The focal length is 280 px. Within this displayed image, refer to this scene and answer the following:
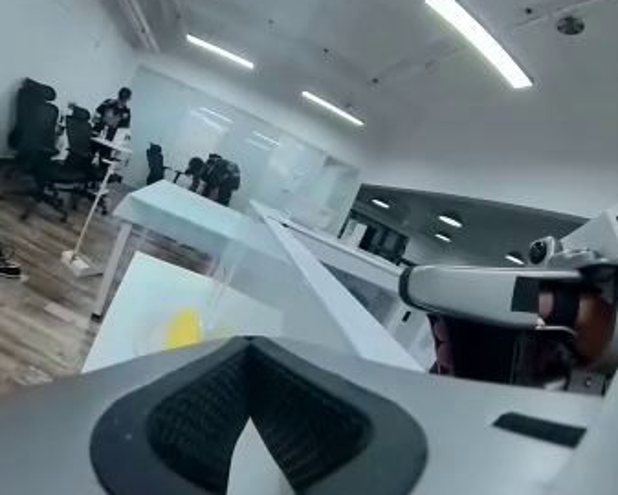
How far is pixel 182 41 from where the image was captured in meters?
4.066

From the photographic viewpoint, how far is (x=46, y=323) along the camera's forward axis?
3.315ft

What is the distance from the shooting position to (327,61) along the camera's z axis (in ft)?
14.401

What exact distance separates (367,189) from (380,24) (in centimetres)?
324.6

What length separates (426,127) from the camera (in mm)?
4684

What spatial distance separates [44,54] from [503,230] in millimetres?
7208

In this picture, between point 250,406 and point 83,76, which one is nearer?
point 250,406

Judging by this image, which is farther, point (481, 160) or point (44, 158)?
point (481, 160)

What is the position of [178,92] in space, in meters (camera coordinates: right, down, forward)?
(-2.403, -2.941, 4.321)

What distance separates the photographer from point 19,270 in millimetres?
1097

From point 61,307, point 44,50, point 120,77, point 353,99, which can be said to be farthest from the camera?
point 353,99

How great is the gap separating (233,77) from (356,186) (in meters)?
3.362

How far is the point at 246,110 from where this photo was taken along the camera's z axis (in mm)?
4798

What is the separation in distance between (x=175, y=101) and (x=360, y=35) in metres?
3.503

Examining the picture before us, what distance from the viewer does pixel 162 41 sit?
3.906 meters

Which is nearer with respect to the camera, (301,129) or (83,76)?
(83,76)

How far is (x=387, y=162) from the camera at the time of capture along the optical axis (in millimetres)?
5411

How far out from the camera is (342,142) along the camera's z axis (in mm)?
5487

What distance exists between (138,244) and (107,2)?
3576 mm

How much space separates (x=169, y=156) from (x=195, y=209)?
3.857m

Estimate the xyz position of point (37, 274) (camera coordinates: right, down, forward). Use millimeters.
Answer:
(-1646, 237, 1223)

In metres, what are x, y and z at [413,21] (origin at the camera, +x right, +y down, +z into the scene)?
(1.437, -2.697, 2.739)

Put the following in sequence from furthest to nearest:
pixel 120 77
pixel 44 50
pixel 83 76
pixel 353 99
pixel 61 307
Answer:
pixel 353 99
pixel 120 77
pixel 83 76
pixel 44 50
pixel 61 307
